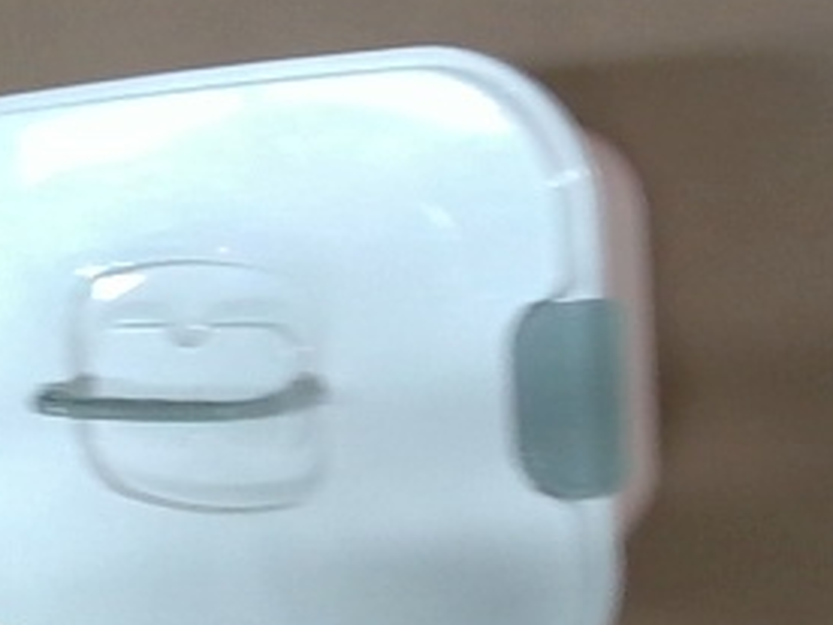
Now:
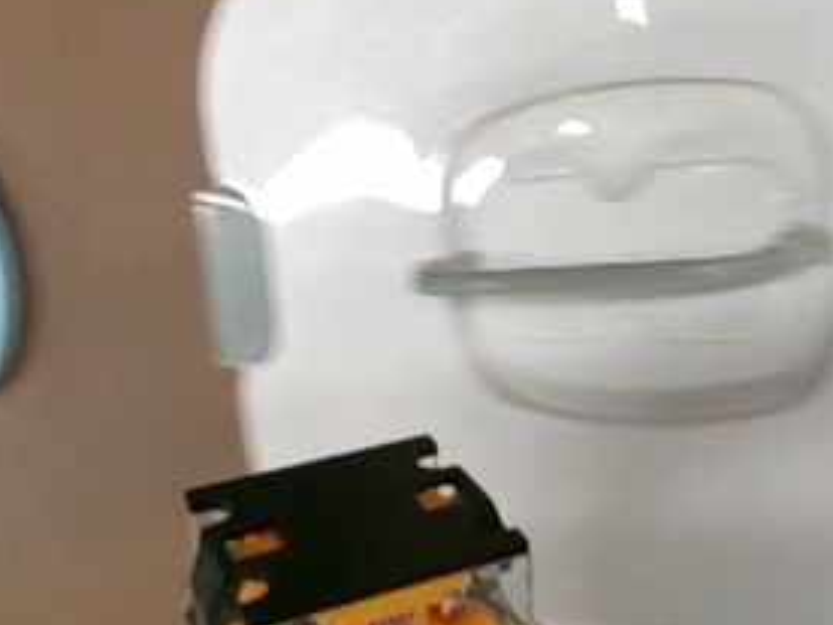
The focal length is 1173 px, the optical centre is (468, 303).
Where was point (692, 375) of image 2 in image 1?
[236, 477]
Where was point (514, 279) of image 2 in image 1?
[107, 406]
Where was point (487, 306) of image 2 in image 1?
[94, 419]
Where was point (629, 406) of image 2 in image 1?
[195, 497]
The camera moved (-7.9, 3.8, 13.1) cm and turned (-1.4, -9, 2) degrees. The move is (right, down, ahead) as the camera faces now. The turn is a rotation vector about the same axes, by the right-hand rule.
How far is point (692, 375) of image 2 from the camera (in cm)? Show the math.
Same point in image 1: (236, 477)
Lens distortion: small
Corrected for the turn = (236, 477) rotated by (1.4, 9, -2) degrees = (429, 450)
Shift in x = 429 - 692 = -263 px
Pixels from centre = 429 - 468 = -39 px
Depth = (focal length · move right - pixels from centre · move ahead) / shift = (1173 · (-7.9) - (-39) · 13.1) / (-263) = (-9266.7 - (-510.9)) / (-263) = -8755.8 / (-263) = 33.3 cm
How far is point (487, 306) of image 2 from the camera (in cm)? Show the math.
Same point in image 1: (94, 419)
Lens distortion: small
Corrected for the turn = (94, 419) rotated by (1.4, 9, -2) degrees = (293, 396)
Shift in x = 293 - 487 = -194 px
Pixels from centre = 293 - 468 = -175 px
Depth = (focal length · move right - pixels from centre · move ahead) / shift = (1173 · (-7.9) - (-175) · 13.1) / (-194) = (-9266.7 - (-2292.5)) / (-194) = -6974.2 / (-194) = 35.9 cm
